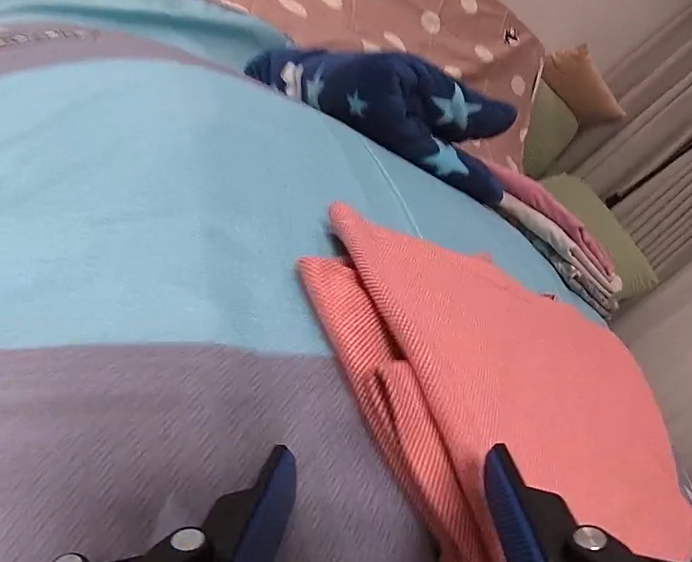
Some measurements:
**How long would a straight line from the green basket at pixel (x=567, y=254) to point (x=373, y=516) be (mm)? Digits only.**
No green basket in this image

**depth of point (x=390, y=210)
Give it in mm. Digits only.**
277

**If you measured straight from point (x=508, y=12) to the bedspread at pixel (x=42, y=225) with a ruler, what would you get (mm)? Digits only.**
1519

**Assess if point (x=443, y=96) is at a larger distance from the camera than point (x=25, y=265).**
Yes

